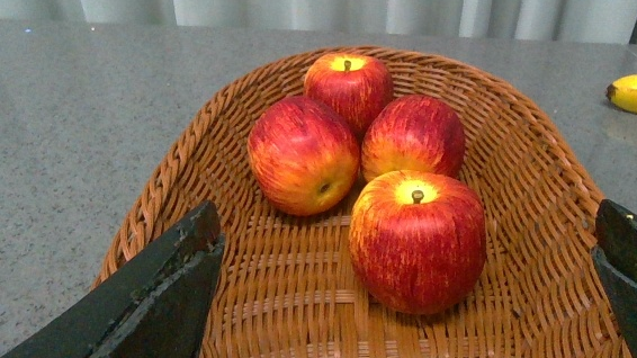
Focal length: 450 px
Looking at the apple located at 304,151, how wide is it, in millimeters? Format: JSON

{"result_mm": 65}

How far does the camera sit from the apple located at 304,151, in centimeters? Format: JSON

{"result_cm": 26.2}

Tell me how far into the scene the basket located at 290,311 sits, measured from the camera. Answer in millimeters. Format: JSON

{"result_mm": 234}

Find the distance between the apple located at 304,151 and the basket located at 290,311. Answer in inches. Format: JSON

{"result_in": 3.4}

